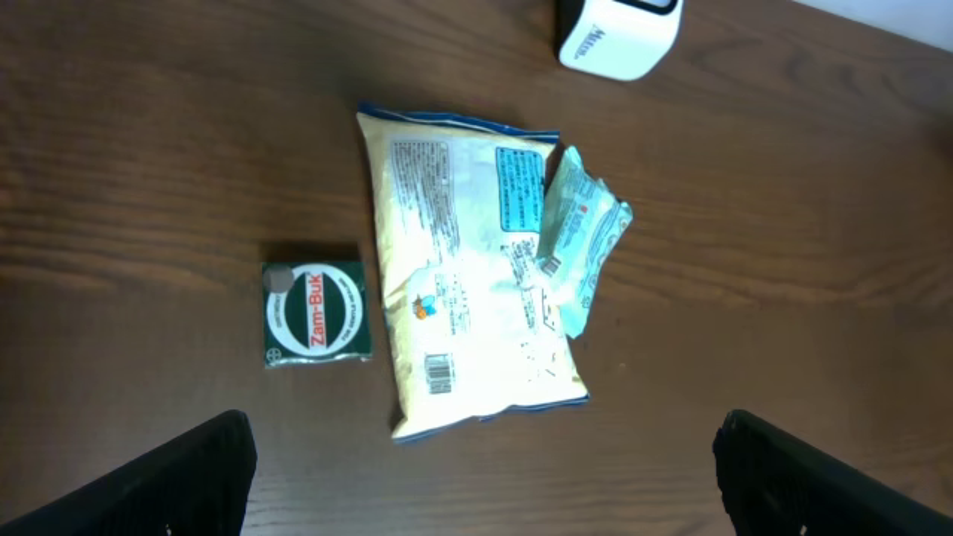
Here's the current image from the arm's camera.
I need the width of the small green square Zam-Buk tin. No need to be exact. Say it as you would aloud.
Answer: Six centimetres
